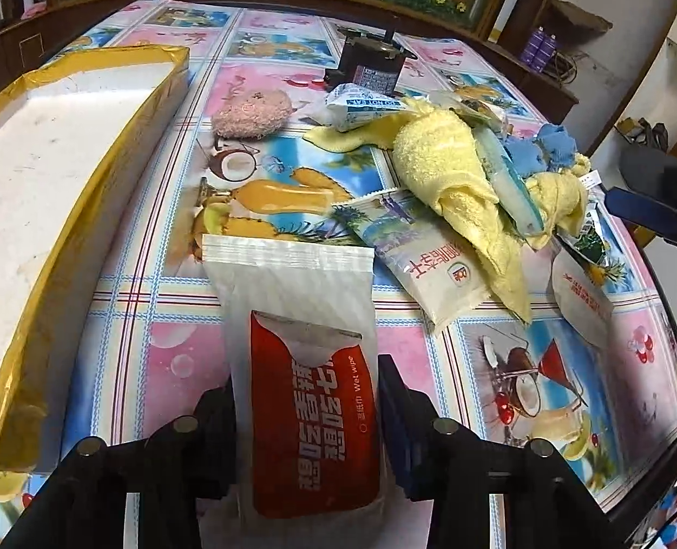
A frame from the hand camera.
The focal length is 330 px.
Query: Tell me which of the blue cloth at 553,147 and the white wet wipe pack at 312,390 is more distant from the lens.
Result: the blue cloth
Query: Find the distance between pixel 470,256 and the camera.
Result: 0.178 m
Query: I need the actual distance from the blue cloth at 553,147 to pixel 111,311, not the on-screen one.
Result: 0.323 m
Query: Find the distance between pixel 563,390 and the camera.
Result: 0.165 m
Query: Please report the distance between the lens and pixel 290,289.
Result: 0.120 m
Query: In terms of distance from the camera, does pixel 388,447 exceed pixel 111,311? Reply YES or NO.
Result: NO
